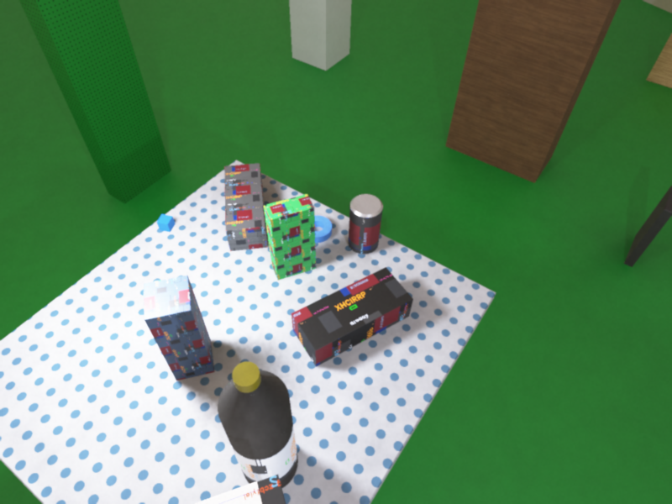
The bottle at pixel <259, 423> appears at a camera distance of 22 in.
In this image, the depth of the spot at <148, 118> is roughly 81 in.
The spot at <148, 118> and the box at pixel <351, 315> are 62 in apart.
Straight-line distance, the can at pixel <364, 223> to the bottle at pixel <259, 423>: 20 in.
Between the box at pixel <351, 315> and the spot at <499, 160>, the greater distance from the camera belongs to the spot at <499, 160>.
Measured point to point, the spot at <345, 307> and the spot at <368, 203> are 9 in apart.
